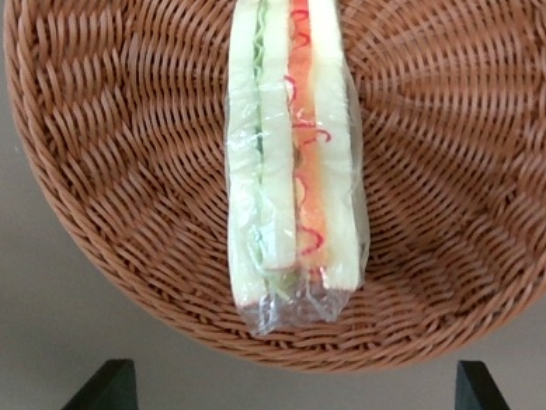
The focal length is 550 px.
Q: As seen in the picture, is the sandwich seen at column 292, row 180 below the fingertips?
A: no
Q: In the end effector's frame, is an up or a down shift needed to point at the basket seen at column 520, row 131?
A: up
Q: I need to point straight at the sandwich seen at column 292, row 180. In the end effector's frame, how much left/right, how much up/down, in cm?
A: left by 0.6 centimeters / up by 5.0 centimeters
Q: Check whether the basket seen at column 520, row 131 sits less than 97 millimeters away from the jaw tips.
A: no
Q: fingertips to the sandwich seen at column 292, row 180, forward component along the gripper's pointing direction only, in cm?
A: 5.3 centimeters
